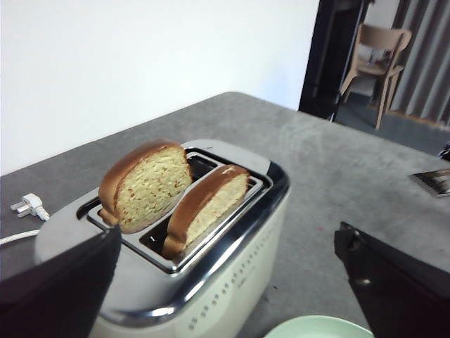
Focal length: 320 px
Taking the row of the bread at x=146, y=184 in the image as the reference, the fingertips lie below it.
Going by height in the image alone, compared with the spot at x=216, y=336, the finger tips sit higher.
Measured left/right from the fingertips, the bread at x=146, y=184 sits 3.1 inches left.
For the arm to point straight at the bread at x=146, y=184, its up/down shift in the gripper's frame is 1.9 inches down.
